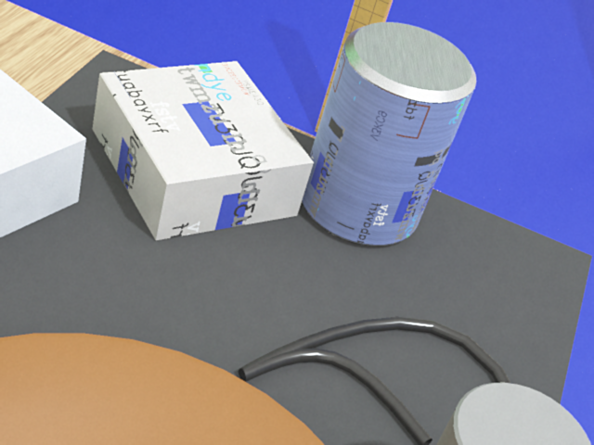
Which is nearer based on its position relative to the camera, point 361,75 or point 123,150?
point 361,75

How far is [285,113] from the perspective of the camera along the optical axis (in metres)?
2.048

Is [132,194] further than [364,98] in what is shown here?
Yes

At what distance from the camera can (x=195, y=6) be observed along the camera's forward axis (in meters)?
2.282

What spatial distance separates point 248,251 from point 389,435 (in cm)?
13.4

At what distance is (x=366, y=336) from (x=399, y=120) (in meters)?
0.115

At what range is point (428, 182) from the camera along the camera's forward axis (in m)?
0.569

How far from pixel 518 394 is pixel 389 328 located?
0.134 metres

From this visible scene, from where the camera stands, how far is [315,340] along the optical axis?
0.516 meters

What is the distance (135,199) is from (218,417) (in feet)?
0.527

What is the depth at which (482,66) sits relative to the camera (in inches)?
94.00

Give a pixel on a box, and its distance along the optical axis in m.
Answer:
[199,148], 0.554 m

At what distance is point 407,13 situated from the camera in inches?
98.43

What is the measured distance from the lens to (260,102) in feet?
1.973

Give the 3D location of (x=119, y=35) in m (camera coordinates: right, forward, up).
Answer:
(-0.370, 2.120, 0.389)

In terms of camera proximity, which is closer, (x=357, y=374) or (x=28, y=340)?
(x=28, y=340)

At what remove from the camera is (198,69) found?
2.007ft

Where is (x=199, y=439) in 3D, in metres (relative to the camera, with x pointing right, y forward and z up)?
(-0.043, 0.448, -0.096)
